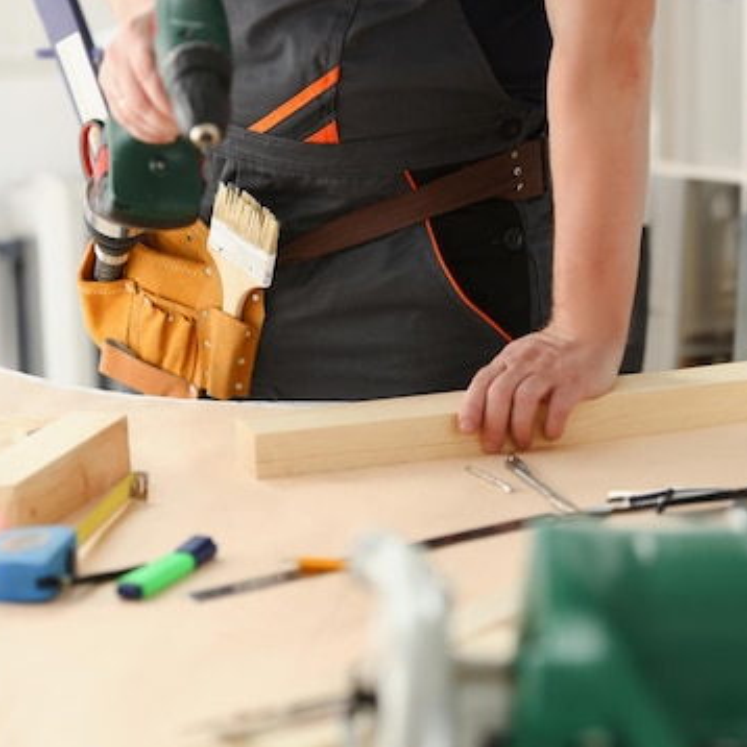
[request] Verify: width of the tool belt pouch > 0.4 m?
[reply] Nope.
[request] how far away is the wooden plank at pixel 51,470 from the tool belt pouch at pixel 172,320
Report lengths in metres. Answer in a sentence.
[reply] The vector from the tool belt pouch at pixel 172,320 to the wooden plank at pixel 51,470 has a length of 0.47 m.
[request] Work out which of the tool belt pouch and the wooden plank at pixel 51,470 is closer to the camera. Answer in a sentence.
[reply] Weighing the tool belt pouch against the wooden plank at pixel 51,470 for camera distance, the nearer is the wooden plank.
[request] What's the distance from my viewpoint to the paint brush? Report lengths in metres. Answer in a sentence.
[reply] The paint brush has a depth from the camera of 2.06 m.
